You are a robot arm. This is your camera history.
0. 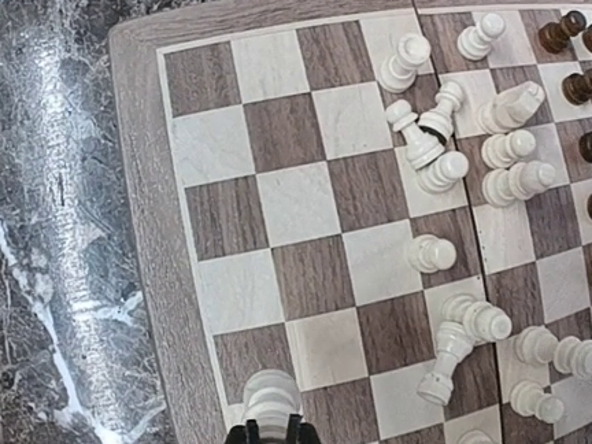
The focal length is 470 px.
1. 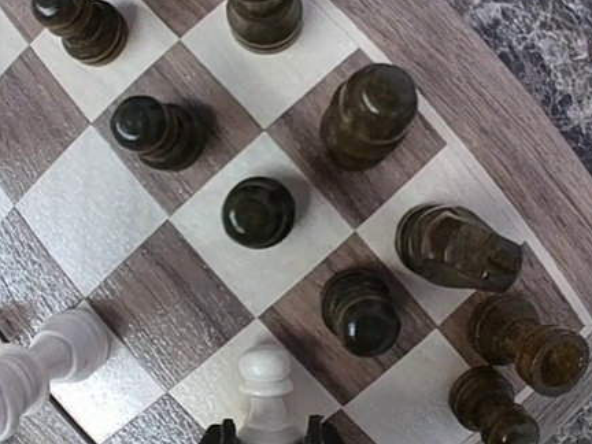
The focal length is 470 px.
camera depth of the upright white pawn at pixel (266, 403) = 9.6 cm
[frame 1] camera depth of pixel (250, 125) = 10.5 cm
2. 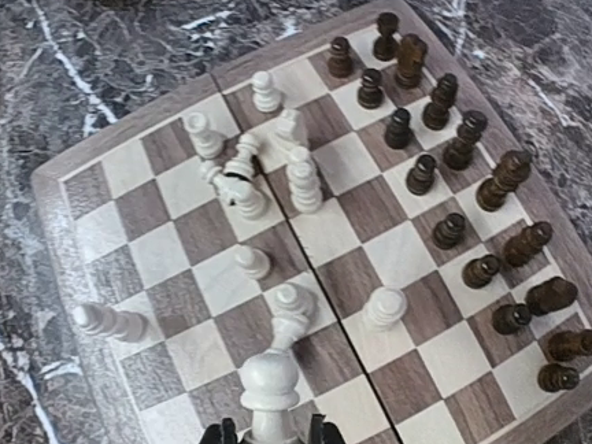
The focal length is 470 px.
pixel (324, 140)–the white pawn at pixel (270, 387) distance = 19.8 cm
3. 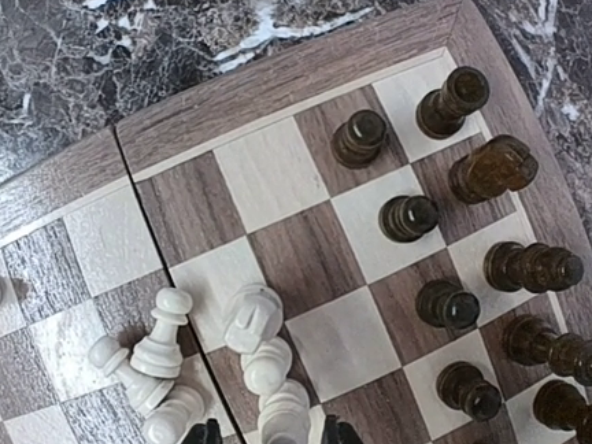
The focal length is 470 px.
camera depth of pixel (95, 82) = 18.1 cm
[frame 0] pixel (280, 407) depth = 10.7 cm
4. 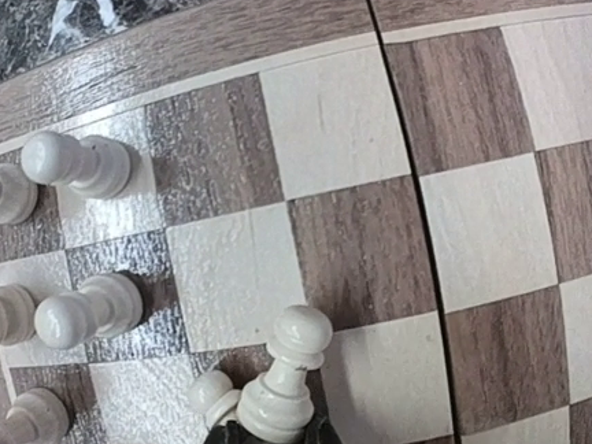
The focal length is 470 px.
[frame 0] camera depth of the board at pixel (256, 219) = 18.9 cm
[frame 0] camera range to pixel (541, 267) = 19.8 cm
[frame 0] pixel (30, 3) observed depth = 21.2 cm
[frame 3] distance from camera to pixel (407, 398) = 14.9 cm
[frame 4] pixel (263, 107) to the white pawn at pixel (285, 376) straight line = 5.9 cm
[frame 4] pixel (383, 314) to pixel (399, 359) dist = 1.1 cm
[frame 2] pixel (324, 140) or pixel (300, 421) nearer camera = Pixel (300, 421)
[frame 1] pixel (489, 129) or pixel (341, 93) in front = Pixel (341, 93)
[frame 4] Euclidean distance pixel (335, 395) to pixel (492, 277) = 4.4 cm
